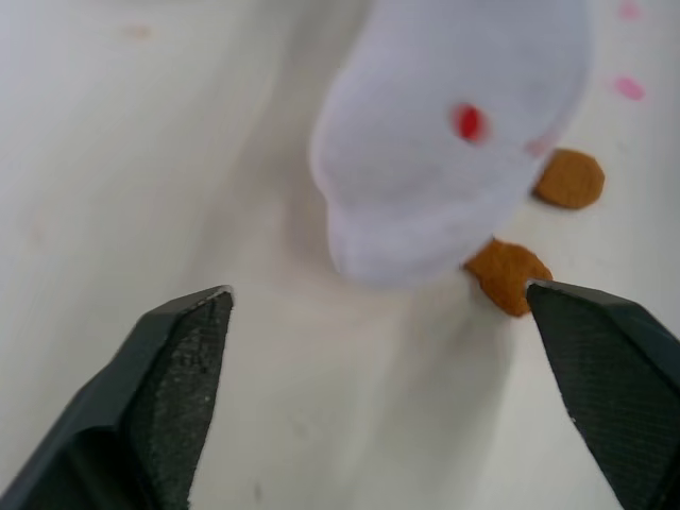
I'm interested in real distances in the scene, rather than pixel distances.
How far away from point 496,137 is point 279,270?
7.7cm

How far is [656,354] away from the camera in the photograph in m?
0.063

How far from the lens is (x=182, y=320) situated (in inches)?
2.88

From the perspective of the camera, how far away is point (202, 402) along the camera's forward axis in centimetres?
7.8

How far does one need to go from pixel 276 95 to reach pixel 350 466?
132mm

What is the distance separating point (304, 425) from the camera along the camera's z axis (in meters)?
0.122

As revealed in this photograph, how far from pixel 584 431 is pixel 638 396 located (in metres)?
0.020

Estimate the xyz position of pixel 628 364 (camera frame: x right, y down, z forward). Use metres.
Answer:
(0.047, 0.018, 0.067)

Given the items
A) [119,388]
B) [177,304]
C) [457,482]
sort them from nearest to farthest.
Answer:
[119,388] < [177,304] < [457,482]

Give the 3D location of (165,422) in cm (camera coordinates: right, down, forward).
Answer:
(-2.7, 2.6, 6.4)

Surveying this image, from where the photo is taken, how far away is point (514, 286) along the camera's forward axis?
4.95 inches

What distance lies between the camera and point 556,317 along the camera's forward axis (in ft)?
0.295

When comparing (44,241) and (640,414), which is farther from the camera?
(44,241)

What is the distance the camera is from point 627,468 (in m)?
0.068

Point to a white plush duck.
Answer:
(446, 126)

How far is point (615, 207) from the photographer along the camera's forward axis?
137 millimetres

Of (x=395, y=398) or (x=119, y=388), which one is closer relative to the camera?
(x=119, y=388)
